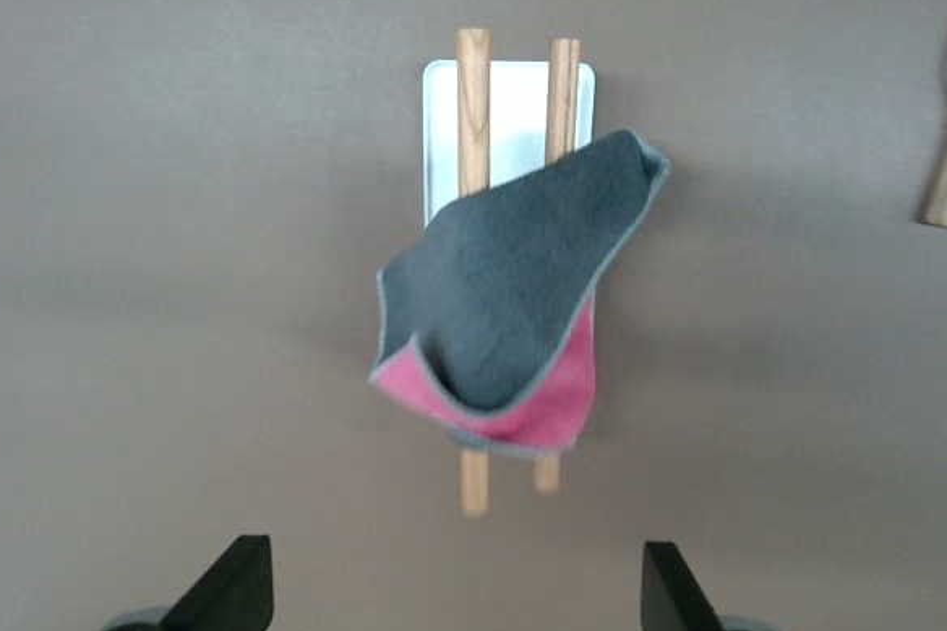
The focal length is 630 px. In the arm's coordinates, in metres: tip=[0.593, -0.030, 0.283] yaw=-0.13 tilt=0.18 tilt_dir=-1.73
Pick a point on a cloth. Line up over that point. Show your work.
Cloth: pixel (518, 289)
Spot straight below the gripper: (478, 380)
Offset right in the image ≈ 0.019 m
Offset up in the image ≈ 0.044 m
Image right, in the arm's axes = (cos(yaw), sin(yaw)) = (cos(-0.13), sin(-0.13)) = (0.992, -0.130)
Image up, in the arm's axes = (-sin(yaw), cos(yaw)) = (0.130, 0.992)
Move = offset right × image right + offset up × image up = 0.019 × (0.992, -0.130) + 0.044 × (0.130, 0.992) = (0.025, 0.041) m
New position = tip + move = (0.593, -0.030) + (0.025, 0.041) = (0.618, 0.011) m
Length of the move = √(0.025² + 0.041²) = 0.048 m
Lined up to begin with (within 0.02 m)? 0.048 ≥ 0.02, so no
